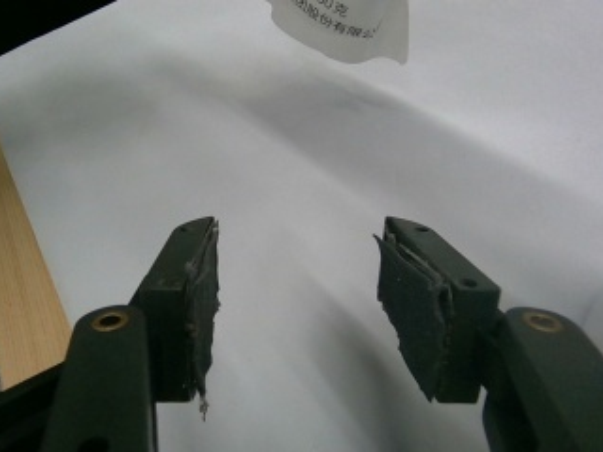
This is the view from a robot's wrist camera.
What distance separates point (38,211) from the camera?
Around 19.7 cm

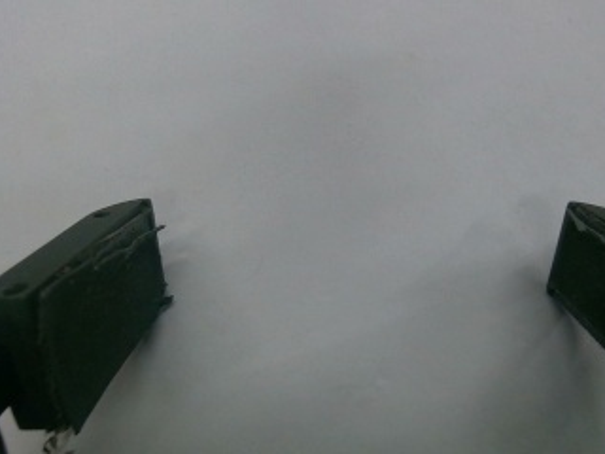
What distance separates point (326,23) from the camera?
Around 13.2 cm

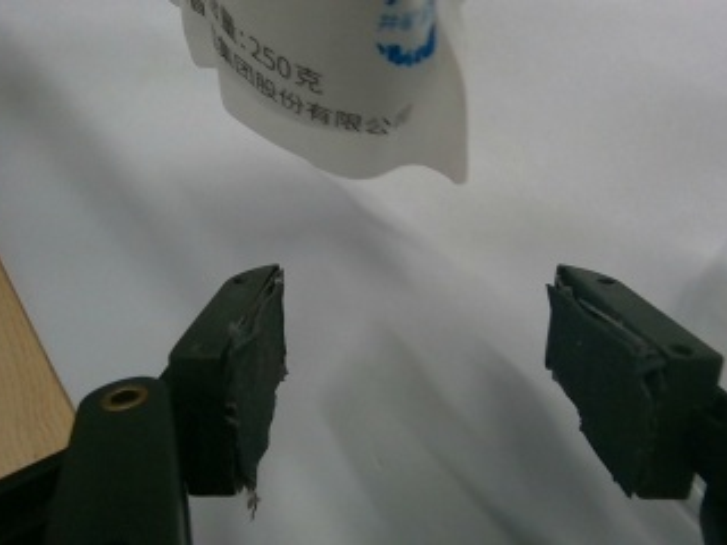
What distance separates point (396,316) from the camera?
Around 13.3 cm

